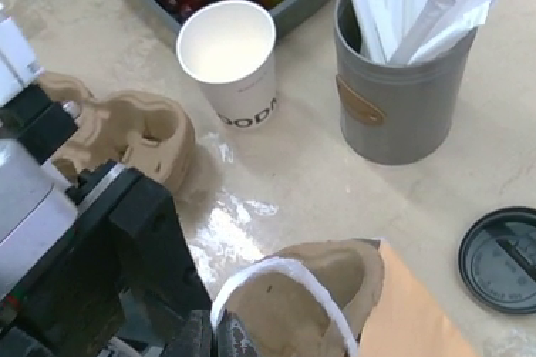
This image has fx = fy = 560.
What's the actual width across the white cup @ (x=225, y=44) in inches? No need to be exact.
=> 3 in
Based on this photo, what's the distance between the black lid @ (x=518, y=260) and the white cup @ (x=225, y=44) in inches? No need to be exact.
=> 13 in
